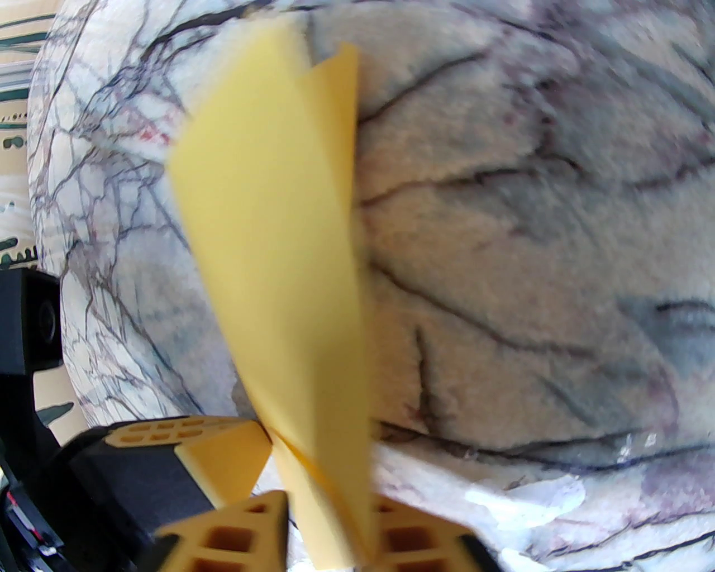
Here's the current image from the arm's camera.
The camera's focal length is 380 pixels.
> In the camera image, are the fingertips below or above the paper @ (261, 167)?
below
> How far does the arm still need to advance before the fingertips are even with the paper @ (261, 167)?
4.6 cm
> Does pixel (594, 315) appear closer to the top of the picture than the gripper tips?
yes
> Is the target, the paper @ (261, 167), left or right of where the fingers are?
left
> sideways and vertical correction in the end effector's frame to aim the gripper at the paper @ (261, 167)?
left: 1.9 cm; up: 6.9 cm
